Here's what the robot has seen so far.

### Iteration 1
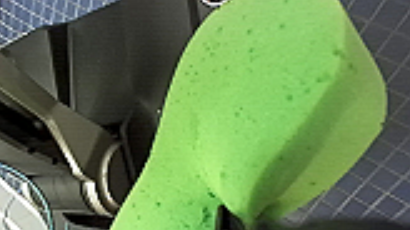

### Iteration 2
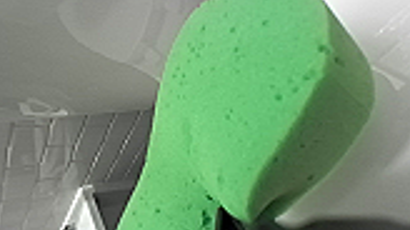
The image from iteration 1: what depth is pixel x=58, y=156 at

Somewhere near 10.9 in.

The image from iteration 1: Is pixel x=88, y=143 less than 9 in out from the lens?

no

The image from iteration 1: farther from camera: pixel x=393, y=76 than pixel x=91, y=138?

yes

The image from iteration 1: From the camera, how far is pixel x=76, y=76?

Roughly 18.1 in from the viewpoint.

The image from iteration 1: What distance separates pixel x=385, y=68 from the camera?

Its depth is about 19.1 in.

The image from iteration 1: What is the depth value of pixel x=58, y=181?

Maybe 12.5 in.

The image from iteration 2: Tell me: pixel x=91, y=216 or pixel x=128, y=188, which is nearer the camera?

Closer: pixel x=91, y=216

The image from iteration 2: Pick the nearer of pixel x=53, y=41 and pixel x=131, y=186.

That would be pixel x=53, y=41.

